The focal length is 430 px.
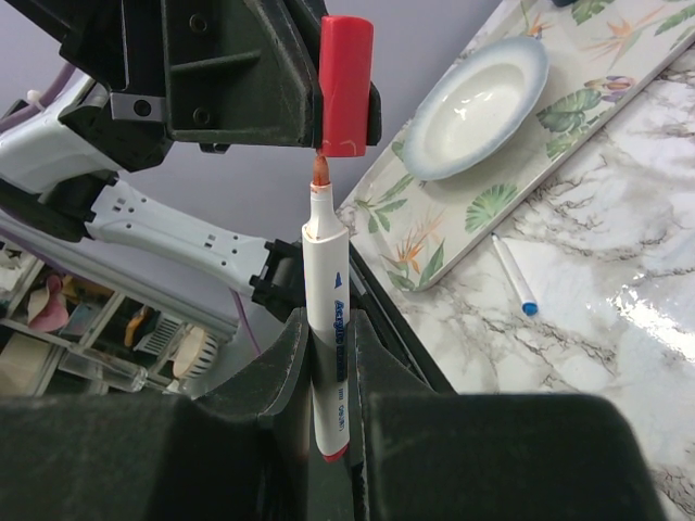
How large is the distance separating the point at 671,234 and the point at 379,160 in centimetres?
46.1

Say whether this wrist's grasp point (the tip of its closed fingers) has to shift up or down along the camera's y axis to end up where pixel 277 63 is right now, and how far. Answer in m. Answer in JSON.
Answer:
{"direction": "up", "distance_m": 0.071}

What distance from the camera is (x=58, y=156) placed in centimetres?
33.6

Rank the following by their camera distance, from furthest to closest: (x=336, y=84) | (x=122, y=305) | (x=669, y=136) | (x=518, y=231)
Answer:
1. (x=122, y=305)
2. (x=518, y=231)
3. (x=669, y=136)
4. (x=336, y=84)

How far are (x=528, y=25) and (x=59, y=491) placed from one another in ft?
2.337

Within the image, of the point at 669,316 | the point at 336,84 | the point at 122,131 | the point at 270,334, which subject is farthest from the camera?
the point at 270,334

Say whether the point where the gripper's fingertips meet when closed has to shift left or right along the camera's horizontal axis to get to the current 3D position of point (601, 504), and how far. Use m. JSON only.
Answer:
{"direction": "right", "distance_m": 0.023}

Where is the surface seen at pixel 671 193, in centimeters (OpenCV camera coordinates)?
(25.7, -5.5, 33.8)

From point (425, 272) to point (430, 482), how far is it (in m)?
0.487

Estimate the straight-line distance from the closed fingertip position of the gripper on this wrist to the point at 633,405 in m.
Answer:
0.255

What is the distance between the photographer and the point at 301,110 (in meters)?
0.101

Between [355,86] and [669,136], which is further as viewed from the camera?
[669,136]

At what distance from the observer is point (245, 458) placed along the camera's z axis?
0.170 feet

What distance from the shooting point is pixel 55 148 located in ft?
1.061

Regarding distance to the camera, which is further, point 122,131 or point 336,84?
point 122,131

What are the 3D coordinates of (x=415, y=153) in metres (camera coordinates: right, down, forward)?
(0.088, -0.148, 0.576)

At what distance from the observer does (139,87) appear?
6.16 inches

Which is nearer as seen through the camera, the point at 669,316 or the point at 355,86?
the point at 355,86

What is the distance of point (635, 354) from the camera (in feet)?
0.990

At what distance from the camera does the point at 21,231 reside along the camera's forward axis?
65.6 cm

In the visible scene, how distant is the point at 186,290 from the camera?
80.4 cm

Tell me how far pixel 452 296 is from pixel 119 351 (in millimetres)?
2436

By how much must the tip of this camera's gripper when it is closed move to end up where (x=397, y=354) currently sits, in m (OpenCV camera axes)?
(0.060, 0.084, 0.334)

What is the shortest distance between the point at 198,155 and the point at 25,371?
7.118 ft

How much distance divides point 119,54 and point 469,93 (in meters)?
0.467

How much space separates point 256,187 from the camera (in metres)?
0.762

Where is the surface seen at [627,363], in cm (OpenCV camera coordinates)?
(19.9, 7.2, 30.3)
